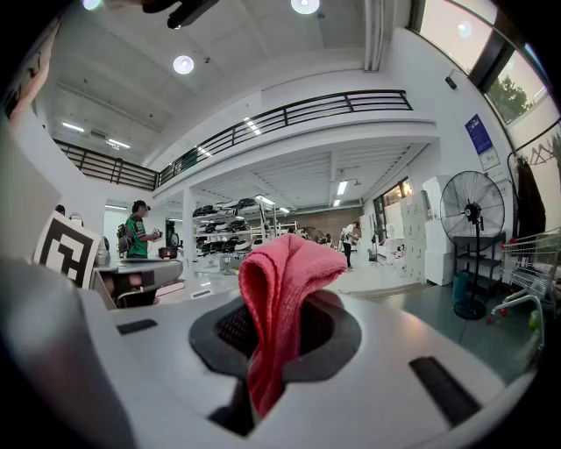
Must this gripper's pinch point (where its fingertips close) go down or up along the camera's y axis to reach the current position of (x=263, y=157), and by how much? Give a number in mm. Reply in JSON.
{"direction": "up", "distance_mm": 1133}

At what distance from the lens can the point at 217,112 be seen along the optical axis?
3.079 metres

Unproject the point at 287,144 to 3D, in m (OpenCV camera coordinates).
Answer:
(0.103, -1.260, 2.030)

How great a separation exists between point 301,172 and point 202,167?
2331 millimetres

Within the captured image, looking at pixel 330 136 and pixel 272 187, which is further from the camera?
pixel 272 187

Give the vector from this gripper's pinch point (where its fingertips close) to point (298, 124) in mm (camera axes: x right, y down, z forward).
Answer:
(298, -1634, 1790)

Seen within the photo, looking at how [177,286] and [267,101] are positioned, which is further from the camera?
[267,101]

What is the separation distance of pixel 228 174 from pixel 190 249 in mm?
1868

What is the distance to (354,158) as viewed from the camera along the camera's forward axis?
263.9cm

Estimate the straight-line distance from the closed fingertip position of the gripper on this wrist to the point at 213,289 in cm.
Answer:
85.4

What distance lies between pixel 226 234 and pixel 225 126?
3.732m

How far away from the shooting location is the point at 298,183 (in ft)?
12.701

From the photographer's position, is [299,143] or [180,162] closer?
[299,143]

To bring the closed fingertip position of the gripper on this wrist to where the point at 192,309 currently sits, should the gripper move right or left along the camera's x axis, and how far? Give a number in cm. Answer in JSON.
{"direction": "left", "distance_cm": 40.3}

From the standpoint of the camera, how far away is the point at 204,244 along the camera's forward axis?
2.797 meters

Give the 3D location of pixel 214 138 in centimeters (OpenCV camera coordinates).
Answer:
(-167.8, -205.0, 280.4)

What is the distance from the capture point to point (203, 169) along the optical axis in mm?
2596

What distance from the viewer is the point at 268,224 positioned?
2.302 metres

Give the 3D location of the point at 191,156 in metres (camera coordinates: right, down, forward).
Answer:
(-2.517, -1.772, 3.086)

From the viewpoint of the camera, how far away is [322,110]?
2.048 meters

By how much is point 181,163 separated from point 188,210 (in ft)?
5.762

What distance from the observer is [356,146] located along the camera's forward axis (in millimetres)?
1846

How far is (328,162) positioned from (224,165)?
7.400 ft

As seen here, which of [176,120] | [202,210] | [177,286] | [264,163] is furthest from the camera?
[176,120]

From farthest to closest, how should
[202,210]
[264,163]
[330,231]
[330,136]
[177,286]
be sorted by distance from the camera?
[330,231] > [202,210] > [264,163] > [330,136] > [177,286]

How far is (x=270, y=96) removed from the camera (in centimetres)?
254.8

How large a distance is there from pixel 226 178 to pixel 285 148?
1.445 meters
